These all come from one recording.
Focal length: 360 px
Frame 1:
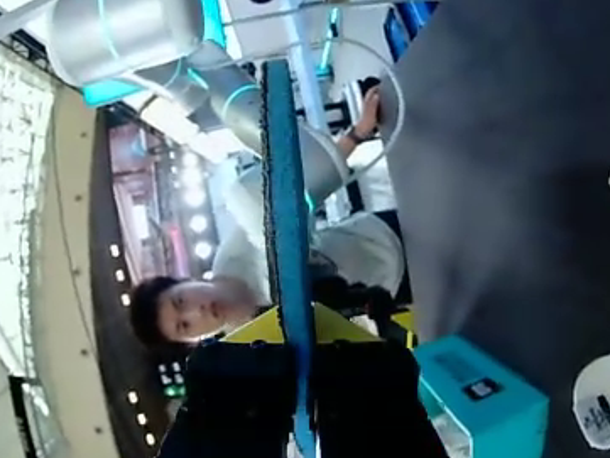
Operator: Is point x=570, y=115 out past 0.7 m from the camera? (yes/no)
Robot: no
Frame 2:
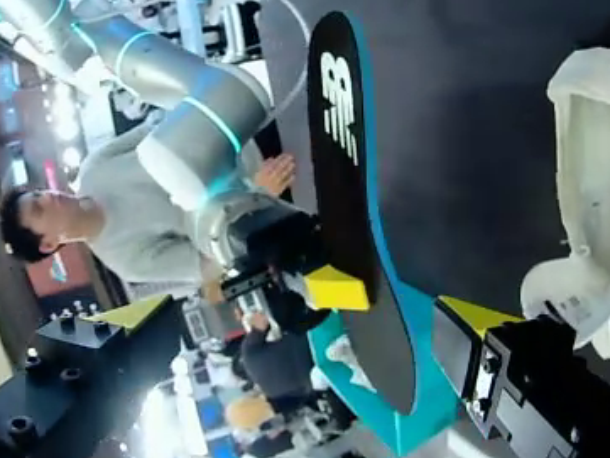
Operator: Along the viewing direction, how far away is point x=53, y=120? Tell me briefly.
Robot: The range from the camera to point x=53, y=120 is 5.0 m.
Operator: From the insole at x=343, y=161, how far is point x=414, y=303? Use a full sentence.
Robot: A string stretched from the insole at x=343, y=161 to point x=414, y=303 would measure 0.5 m.
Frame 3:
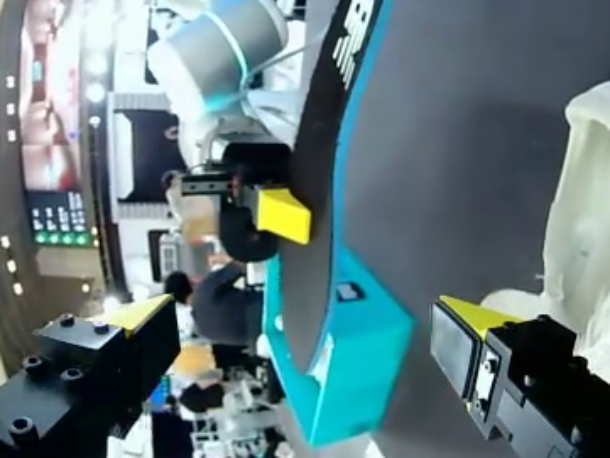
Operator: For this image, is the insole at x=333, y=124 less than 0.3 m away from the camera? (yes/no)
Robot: yes
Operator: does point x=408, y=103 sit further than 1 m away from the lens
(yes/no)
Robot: no
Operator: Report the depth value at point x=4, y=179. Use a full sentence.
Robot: The distance between the camera and point x=4, y=179 comes out to 4.7 m.
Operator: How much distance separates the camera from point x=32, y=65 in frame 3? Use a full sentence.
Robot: The range from the camera to point x=32, y=65 in frame 3 is 4.5 m.
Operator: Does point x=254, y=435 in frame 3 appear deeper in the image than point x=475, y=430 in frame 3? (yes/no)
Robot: yes
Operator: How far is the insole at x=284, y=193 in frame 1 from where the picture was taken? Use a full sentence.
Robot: The camera is separated from the insole at x=284, y=193 in frame 1 by 0.1 m.
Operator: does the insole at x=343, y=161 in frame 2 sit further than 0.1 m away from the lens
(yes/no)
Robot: yes
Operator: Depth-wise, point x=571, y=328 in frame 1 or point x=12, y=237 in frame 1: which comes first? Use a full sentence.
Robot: In the comparison between point x=571, y=328 in frame 1 and point x=12, y=237 in frame 1, the closer to the camera is point x=571, y=328 in frame 1.
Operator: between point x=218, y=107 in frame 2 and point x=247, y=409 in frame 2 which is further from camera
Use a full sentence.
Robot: Out of point x=218, y=107 in frame 2 and point x=247, y=409 in frame 2, the one further from the camera is point x=247, y=409 in frame 2.
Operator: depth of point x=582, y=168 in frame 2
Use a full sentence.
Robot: Looking through the camera, point x=582, y=168 in frame 2 is about 0.2 m away.
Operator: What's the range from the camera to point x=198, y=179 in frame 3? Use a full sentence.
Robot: The camera is separated from point x=198, y=179 in frame 3 by 0.3 m.
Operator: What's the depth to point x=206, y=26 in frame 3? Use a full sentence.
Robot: From the lens, point x=206, y=26 in frame 3 is about 0.4 m away.
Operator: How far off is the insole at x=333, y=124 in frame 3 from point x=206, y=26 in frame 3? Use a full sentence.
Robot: The distance from point x=206, y=26 in frame 3 to the insole at x=333, y=124 in frame 3 is 0.3 m.
